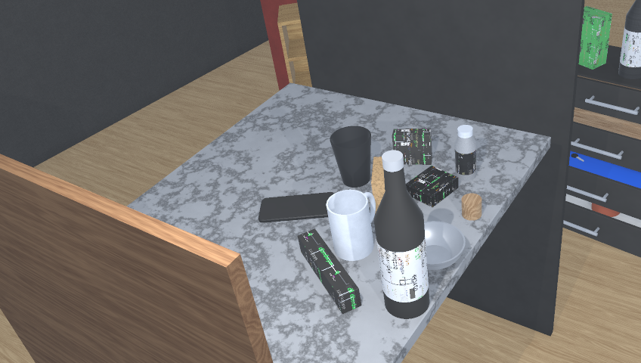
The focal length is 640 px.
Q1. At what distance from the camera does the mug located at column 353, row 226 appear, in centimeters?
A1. 113.6

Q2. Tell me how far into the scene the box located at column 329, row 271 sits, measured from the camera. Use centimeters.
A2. 110.9

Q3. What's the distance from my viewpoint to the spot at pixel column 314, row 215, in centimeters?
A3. 129.7

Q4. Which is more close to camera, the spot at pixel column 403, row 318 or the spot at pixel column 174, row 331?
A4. spot at pixel column 174, row 331

